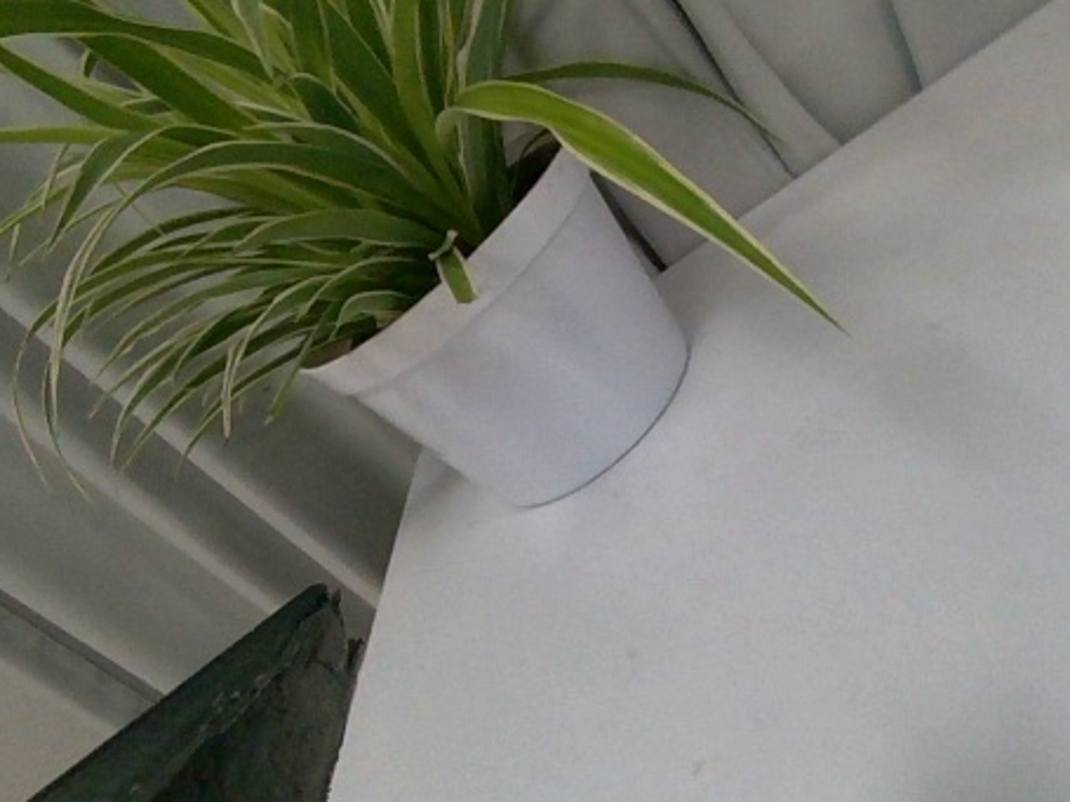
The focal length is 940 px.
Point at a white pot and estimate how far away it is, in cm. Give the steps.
Position in the image: (532, 384)
Endpoints: (429, 446), (638, 264)
Apparent size = √((638 − 429)² + (446 − 264)²) = 277 px
Physical size ≈ 13.6 cm
Distance = focal length × physical size / apparent size = 940 × 13.6 / 277 = 46.2 cm
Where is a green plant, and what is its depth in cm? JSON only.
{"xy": [330, 95], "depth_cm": 33.5}
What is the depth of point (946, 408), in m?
0.349
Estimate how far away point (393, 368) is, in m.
0.406
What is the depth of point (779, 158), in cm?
55.4
